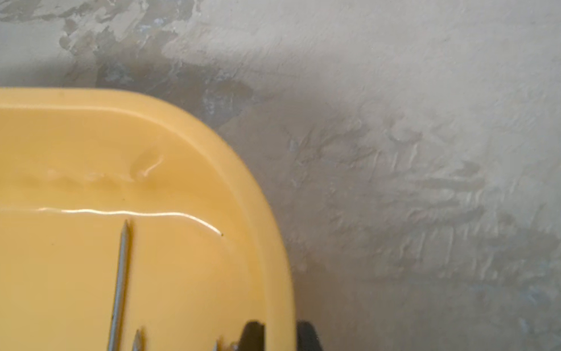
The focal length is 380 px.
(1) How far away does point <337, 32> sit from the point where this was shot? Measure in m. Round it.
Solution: 0.18 m.
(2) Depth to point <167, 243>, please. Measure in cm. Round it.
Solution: 15 cm.
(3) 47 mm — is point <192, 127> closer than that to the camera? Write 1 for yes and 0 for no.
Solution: 0
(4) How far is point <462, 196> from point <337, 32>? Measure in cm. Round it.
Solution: 9 cm.
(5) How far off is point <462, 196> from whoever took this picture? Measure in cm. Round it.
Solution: 14 cm.
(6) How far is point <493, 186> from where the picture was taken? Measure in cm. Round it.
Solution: 13 cm.
